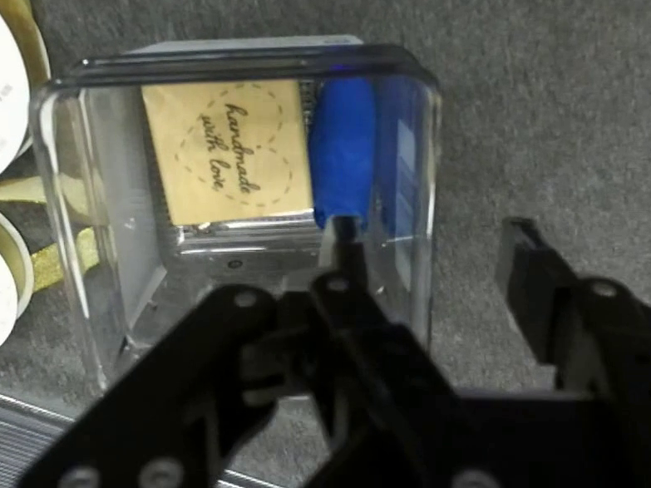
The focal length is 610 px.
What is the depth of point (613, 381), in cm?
9.1
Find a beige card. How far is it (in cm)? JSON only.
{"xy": [227, 125], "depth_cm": 19.9}
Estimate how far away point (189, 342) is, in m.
0.105
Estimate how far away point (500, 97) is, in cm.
25.2
